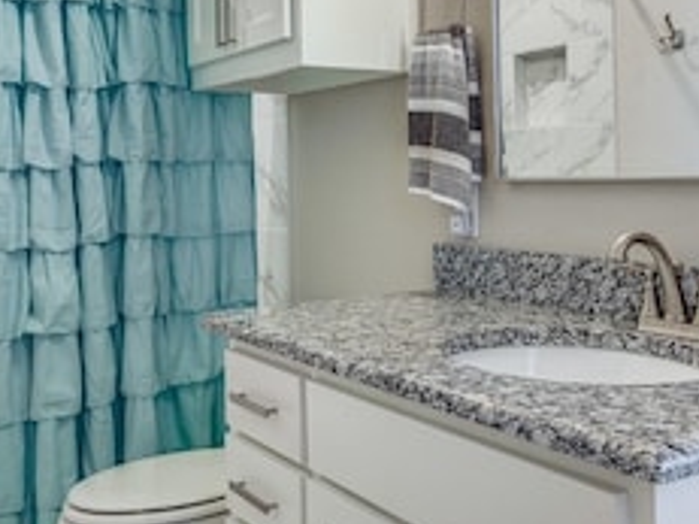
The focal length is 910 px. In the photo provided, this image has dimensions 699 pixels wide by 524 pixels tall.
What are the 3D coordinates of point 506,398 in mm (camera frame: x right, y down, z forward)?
(178, 149, 1019)

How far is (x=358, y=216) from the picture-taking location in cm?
223

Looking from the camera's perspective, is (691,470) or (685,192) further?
(685,192)

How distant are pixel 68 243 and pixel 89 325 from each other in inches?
8.3

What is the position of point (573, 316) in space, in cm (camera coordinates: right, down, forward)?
(39, 9, 157)

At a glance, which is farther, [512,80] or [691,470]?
[512,80]

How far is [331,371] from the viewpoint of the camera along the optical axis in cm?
130

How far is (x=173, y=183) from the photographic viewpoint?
7.78 ft

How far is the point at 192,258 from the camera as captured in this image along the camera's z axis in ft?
7.86

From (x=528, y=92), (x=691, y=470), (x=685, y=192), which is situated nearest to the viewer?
(x=691, y=470)

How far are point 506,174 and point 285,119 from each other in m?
0.97

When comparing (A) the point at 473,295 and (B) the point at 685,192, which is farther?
(A) the point at 473,295

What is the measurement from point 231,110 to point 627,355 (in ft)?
4.60

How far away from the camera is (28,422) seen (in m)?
2.24

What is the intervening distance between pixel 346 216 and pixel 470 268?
1.78ft

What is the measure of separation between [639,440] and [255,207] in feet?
5.74

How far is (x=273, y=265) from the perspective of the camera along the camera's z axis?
8.79 feet

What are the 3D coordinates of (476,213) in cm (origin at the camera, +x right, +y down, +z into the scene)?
(26, -10, 182)

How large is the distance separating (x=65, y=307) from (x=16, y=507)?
0.48m

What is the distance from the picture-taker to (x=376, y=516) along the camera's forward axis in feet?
4.01

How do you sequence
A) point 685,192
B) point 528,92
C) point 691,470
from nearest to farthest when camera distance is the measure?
point 691,470 < point 685,192 < point 528,92

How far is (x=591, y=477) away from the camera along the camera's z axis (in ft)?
2.96

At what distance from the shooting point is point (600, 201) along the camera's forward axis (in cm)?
154
